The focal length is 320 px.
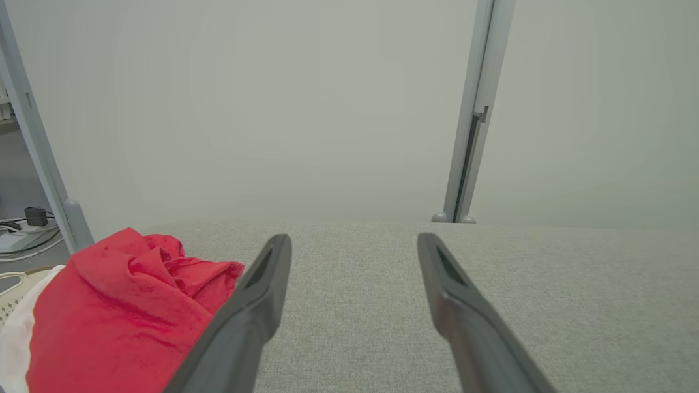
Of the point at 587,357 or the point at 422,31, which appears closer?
the point at 587,357

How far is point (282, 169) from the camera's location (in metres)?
0.796

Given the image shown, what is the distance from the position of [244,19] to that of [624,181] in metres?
0.930

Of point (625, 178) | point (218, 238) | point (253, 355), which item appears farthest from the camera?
point (625, 178)

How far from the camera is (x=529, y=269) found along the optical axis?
355mm

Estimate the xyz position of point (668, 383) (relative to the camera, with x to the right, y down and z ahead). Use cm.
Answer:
(24.6, 14.4, 21.7)

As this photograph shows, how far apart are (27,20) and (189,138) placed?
39.9cm

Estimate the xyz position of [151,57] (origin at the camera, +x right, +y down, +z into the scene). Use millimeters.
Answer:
(-422, -297, 711)

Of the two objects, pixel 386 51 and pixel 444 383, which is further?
pixel 386 51

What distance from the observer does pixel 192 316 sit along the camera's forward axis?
0.233 m

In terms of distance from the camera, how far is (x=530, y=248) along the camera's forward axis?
40.8cm

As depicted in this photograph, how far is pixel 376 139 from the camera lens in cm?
75.5

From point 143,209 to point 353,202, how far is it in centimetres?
55.8

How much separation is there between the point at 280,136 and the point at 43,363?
0.607 m

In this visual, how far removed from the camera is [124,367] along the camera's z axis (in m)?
0.216

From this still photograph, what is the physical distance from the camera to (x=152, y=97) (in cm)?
74.4

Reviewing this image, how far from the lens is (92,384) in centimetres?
20.6

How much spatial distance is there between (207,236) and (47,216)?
127.3 centimetres

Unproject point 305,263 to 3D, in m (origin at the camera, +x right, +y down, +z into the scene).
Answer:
(-0.051, 0.078, 0.371)

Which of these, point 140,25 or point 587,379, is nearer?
point 587,379

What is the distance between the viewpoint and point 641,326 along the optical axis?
270mm

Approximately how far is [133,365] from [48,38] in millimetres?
831

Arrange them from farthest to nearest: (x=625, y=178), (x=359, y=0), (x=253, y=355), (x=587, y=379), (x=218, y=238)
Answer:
(x=625, y=178) > (x=359, y=0) > (x=218, y=238) > (x=587, y=379) > (x=253, y=355)
